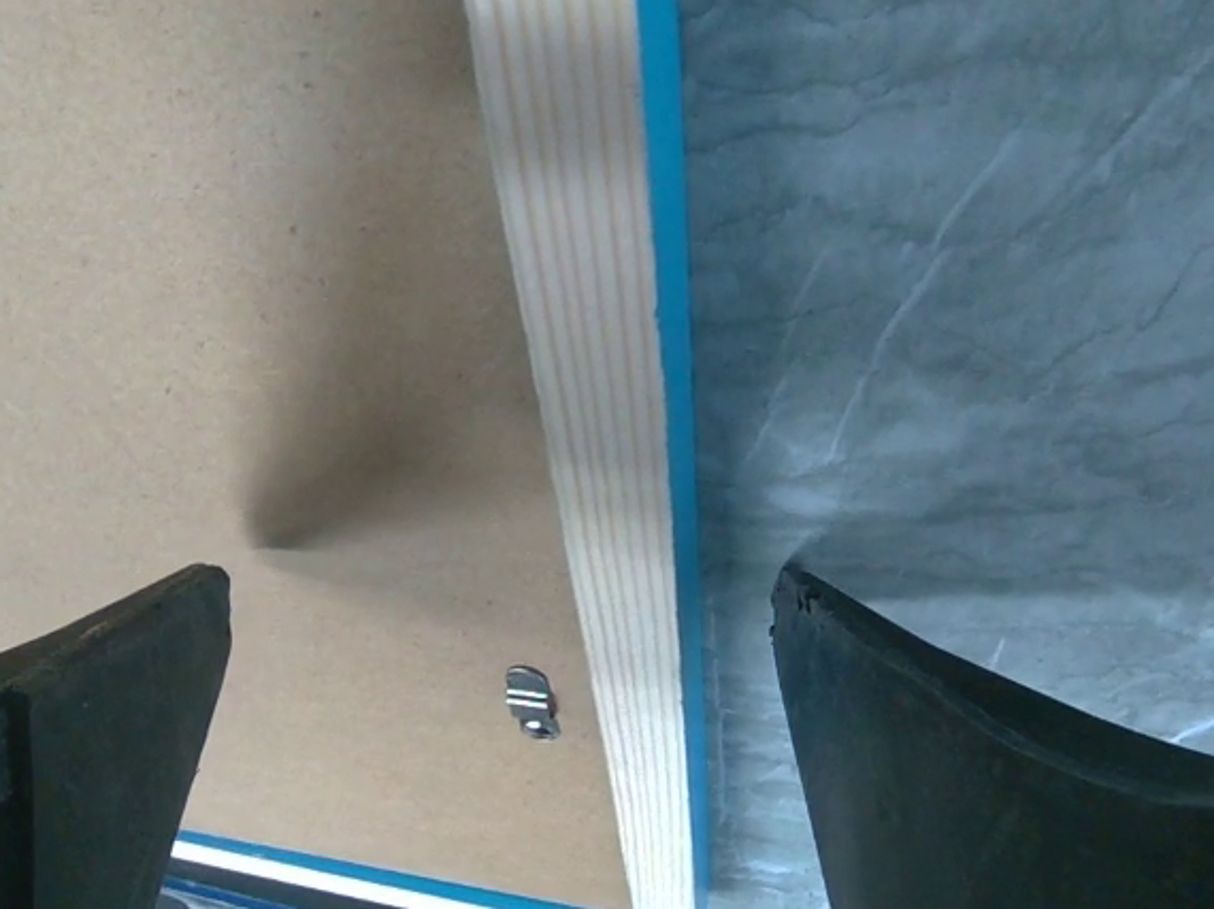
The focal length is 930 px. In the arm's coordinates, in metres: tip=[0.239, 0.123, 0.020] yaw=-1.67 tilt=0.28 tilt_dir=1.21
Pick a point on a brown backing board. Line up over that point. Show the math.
Brown backing board: pixel (67, 326)
Going straight down, the gripper lands at: (506, 559)
Offset right in the image ≈ -0.070 m
Offset up in the image ≈ 0.034 m
Image right, in the arm's axes = (cos(yaw), sin(yaw)) = (cos(-1.67), sin(-1.67)) = (-0.099, -0.995)
Image up, in the arm's axes = (-sin(yaw), cos(yaw)) = (0.995, -0.099)
Move = offset right × image right + offset up × image up = -0.070 × (-0.099, -0.995) + 0.034 × (0.995, -0.099) = (0.041, 0.066) m
New position = tip + move = (0.239, 0.123) + (0.041, 0.066) = (0.280, 0.189) m
Distance to move = √(0.041² + 0.066²) = 0.078 m
Lined up before moving (within 0.02 m)? 0.078 ≥ 0.02, so no
